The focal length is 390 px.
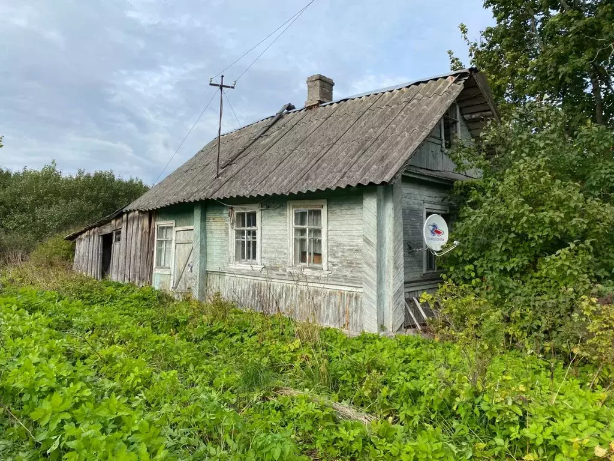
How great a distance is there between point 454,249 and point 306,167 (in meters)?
3.25

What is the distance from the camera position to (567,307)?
197 inches

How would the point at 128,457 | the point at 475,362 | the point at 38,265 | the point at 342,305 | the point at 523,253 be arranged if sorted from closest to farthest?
1. the point at 128,457
2. the point at 475,362
3. the point at 523,253
4. the point at 342,305
5. the point at 38,265

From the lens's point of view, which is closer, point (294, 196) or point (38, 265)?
point (294, 196)

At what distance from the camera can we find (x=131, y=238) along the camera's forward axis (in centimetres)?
1309

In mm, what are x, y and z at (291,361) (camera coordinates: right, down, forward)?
(-205, 1679, 4973)

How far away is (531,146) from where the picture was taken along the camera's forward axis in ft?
23.0

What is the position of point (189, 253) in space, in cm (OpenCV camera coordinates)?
(-326, 64, 1070)

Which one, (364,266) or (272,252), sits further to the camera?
(272,252)

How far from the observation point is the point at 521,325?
16.6 ft

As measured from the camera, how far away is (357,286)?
6777 mm

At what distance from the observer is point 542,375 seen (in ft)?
13.2

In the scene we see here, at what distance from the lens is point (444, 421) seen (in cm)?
350

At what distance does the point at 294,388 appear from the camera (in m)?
4.28

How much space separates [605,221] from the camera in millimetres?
5555

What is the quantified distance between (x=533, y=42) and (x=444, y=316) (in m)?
13.2

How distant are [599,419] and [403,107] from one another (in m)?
6.58

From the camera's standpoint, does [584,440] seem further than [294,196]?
No

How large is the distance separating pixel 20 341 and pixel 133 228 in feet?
30.1

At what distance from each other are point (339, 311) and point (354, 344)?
5.39ft

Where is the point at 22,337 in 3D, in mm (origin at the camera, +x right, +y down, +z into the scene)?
(-3594, 1352, 4879)

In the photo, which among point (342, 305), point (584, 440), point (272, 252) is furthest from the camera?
point (272, 252)

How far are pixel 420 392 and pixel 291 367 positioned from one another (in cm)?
168
